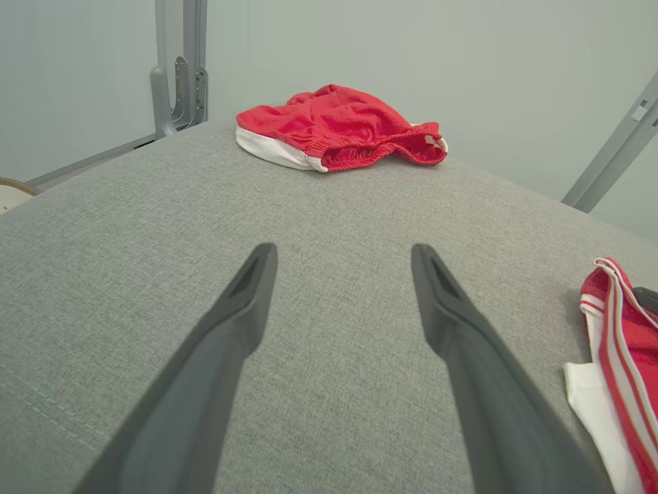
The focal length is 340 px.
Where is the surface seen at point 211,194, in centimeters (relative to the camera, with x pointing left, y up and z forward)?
(9.7, 4.3, 27.7)

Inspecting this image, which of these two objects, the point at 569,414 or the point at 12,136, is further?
the point at 12,136

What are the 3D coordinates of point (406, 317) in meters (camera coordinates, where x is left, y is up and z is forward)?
(-0.052, -0.047, 0.226)

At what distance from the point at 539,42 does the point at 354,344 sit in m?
0.661

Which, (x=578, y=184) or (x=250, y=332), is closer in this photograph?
(x=250, y=332)

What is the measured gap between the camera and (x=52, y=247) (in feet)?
0.695

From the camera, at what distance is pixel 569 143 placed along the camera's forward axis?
65.1 centimetres

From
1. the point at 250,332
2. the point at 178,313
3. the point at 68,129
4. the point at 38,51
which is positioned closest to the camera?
the point at 250,332

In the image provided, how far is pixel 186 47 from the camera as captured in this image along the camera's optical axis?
2.556 feet

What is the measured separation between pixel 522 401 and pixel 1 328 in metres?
0.236

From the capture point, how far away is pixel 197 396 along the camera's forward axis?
6.5 centimetres

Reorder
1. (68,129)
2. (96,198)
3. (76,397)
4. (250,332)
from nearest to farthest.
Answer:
(250,332) → (76,397) → (96,198) → (68,129)

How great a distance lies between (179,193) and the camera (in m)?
0.271

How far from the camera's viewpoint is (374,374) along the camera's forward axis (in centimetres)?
19.5

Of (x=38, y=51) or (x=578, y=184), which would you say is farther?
(x=578, y=184)

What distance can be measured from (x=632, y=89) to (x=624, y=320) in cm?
56.4

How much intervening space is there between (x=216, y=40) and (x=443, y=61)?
522mm

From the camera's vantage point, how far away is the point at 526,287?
0.894ft

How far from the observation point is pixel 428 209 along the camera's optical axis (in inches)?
12.88

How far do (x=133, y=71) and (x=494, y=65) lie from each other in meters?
0.721

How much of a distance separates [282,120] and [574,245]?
1.101ft

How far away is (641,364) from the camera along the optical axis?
221 mm

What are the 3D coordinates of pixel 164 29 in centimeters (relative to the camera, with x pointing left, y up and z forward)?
(35.3, 46.8, 70.0)
